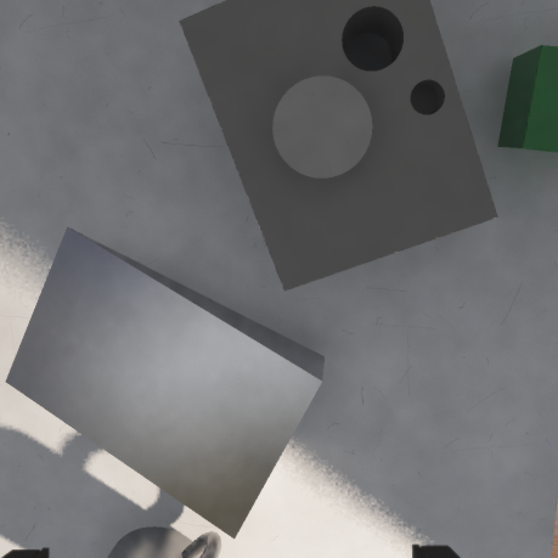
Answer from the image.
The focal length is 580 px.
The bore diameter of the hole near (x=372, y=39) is 0.028 metres.
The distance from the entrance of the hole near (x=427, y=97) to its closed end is 0.019 metres.
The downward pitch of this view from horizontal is 75°.
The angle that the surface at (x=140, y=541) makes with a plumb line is 4°.
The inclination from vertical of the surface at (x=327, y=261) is 90°.
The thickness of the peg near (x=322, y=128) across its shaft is 0.045 metres.
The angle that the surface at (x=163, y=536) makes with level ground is 86°.
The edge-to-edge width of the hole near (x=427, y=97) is 0.016 metres.
